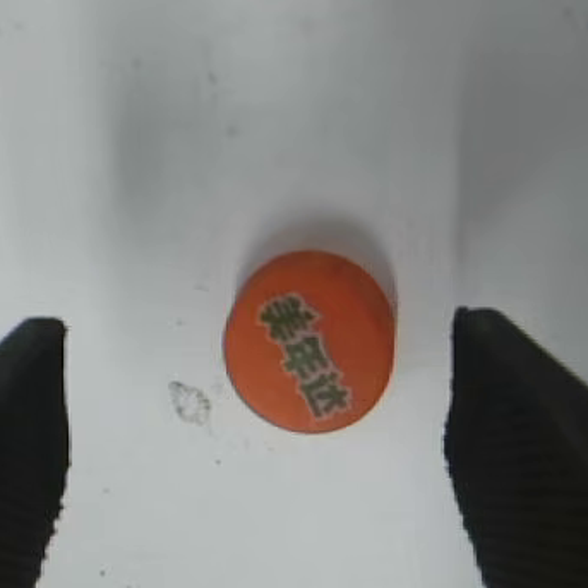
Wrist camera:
The orange cap sits 2 centimeters from the gripper's fingertips.
